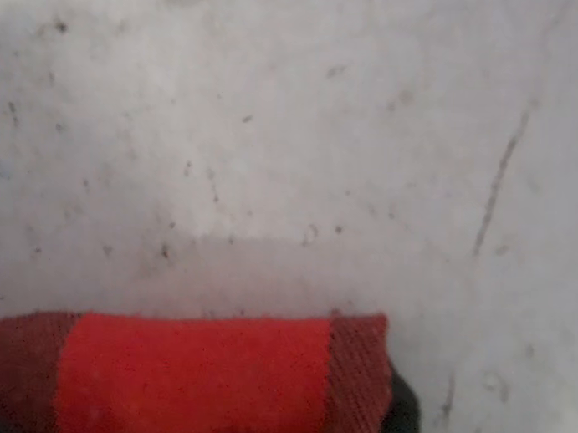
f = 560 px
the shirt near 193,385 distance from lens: 8cm.
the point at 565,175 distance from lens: 8cm.
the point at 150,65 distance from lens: 9cm.
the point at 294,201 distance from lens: 9cm.
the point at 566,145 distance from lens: 8cm.
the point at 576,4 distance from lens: 8cm.
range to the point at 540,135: 8cm.
